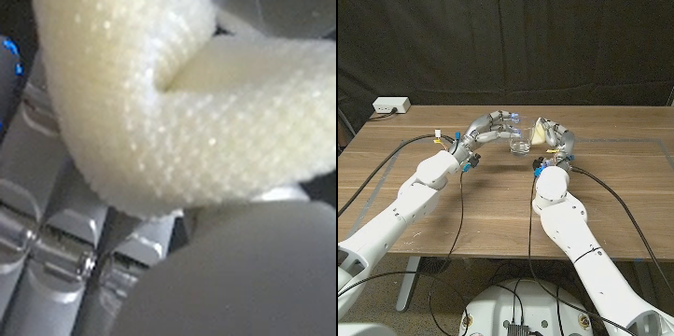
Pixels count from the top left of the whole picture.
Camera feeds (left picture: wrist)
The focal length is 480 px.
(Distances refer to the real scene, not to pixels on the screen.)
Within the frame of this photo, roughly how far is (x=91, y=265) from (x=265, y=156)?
0.158ft

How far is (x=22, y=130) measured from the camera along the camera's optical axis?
0.350ft

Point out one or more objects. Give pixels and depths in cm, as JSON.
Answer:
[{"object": "pale yellow sponge", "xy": [186, 95], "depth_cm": 7.6}]

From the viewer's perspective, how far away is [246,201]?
0.076 m

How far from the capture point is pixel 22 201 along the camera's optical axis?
102 mm

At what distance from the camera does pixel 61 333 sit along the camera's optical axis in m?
0.098

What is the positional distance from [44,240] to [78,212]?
0.033 ft

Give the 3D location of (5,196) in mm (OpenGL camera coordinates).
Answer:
(-36, -5, -101)

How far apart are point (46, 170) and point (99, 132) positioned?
1.40 inches

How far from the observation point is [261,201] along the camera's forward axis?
0.247ft

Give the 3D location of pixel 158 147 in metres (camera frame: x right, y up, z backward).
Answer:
(-0.002, 0.003, -0.075)

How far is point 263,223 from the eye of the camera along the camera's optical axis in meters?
0.069

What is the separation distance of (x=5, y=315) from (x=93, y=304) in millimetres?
21

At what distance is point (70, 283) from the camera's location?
4.05 inches

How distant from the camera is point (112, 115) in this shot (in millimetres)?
75
